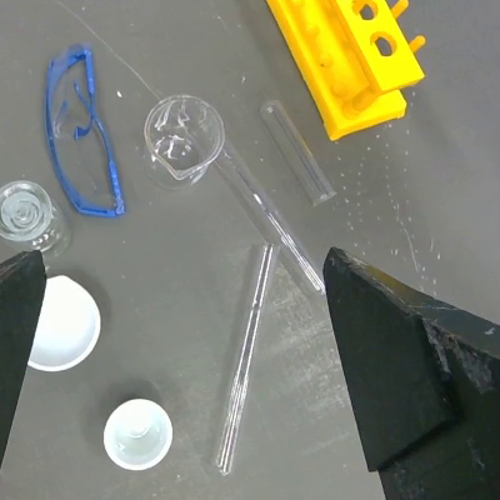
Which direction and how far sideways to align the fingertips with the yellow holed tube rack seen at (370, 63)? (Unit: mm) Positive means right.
+138
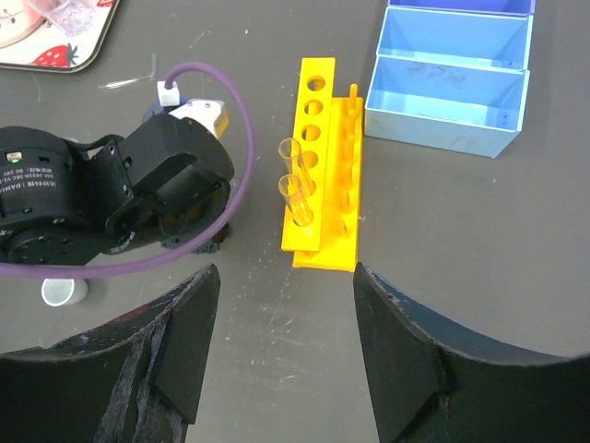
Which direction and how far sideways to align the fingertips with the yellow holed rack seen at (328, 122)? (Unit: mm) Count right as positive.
+41
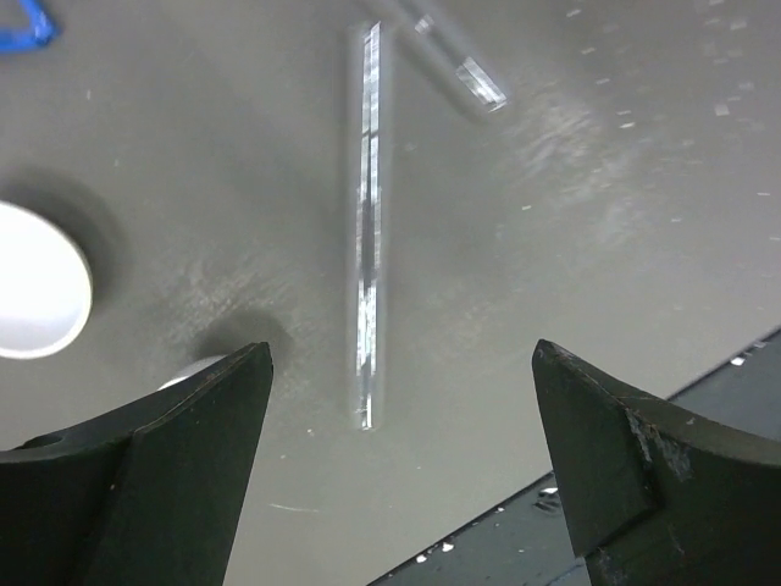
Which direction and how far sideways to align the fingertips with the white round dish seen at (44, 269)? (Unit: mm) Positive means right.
-148
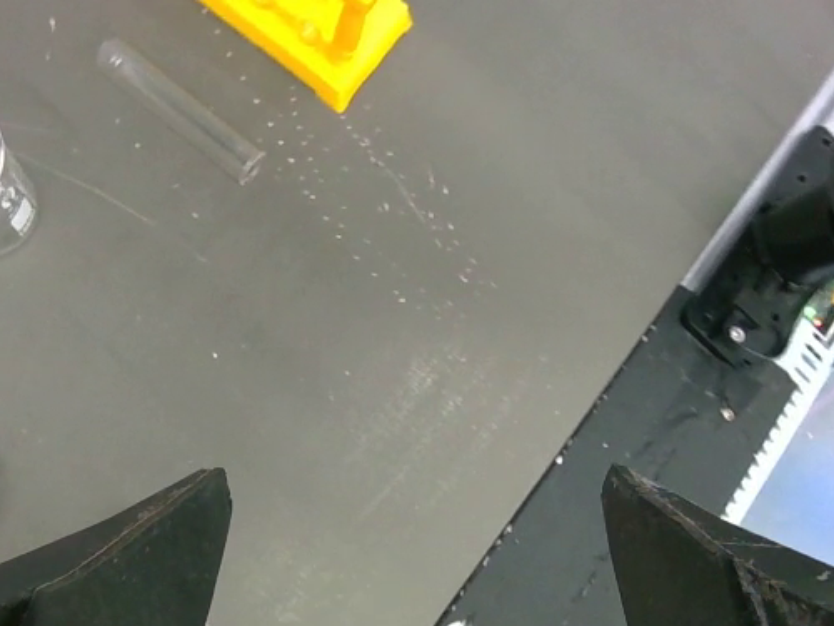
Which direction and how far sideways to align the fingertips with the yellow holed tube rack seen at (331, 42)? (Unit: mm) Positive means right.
-47
